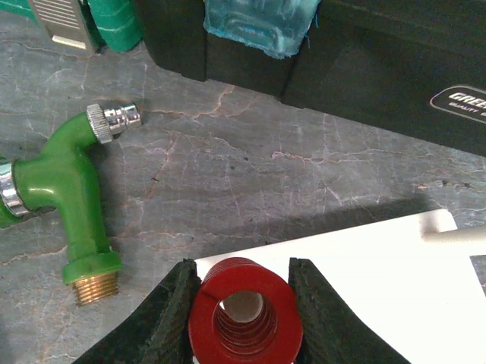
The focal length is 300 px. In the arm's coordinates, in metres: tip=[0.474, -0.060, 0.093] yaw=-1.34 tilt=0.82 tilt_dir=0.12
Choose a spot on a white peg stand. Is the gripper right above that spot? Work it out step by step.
White peg stand: pixel (364, 289)
Going straight down, the gripper lands at: (249, 289)
Offset right in the image ≈ 0.069 m
Offset up in the image ≈ 0.002 m
Image right, in the arm's axes = (cos(yaw), sin(yaw)) = (cos(-1.34), sin(-1.34)) = (0.229, -0.973)
Image up, in the arm's axes = (-sin(yaw), cos(yaw)) = (0.973, 0.229)
Move = offset right · image right + offset up · image up = 0.069 · (0.229, -0.973) + 0.002 · (0.973, 0.229) = (0.018, -0.067) m
New position = tip + move = (0.474, -0.060) + (0.018, -0.067) = (0.492, -0.127) m
Distance to move = √(0.018² + (-0.067)²) = 0.069 m
Lined up (within 0.02 m)? 0.069 ≥ 0.02, so no
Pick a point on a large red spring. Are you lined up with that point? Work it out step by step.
Large red spring: pixel (244, 318)
Going straight down, the gripper lands at: (249, 289)
Offset right in the image ≈ -0.001 m
Offset up in the image ≈ -0.009 m
Image right, in the arm's axes = (cos(yaw), sin(yaw)) = (cos(-1.34), sin(-1.34)) = (0.229, -0.973)
Image up, in the arm's axes = (-sin(yaw), cos(yaw)) = (0.973, 0.229)
Move = offset right · image right + offset up · image up = -0.001 · (0.229, -0.973) + (-0.009) · (0.973, 0.229) = (-0.009, -0.001) m
New position = tip + move = (0.474, -0.060) + (-0.009, -0.001) = (0.465, -0.061) m
Distance to move = √((-0.009)² + (-0.001)²) = 0.009 m
Lined up (within 0.02 m)? 0.009 < 0.02, so yes
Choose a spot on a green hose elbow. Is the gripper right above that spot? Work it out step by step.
Green hose elbow: pixel (64, 190)
Going straight down, the gripper lands at: (249, 289)
Offset right in the image ≈ -0.091 m
Offset up in the image ≈ 0.049 m
Image right, in the arm's axes = (cos(yaw), sin(yaw)) = (cos(-1.34), sin(-1.34)) = (0.229, -0.973)
Image up, in the arm's axes = (-sin(yaw), cos(yaw)) = (0.973, 0.229)
Move = offset right · image right + offset up · image up = -0.091 · (0.229, -0.973) + 0.049 · (0.973, 0.229) = (0.027, 0.100) m
New position = tip + move = (0.474, -0.060) + (0.027, 0.100) = (0.501, 0.040) m
Distance to move = √(0.027² + 0.100²) = 0.104 m
Lined up (within 0.02 m)? 0.104 ≥ 0.02, so no
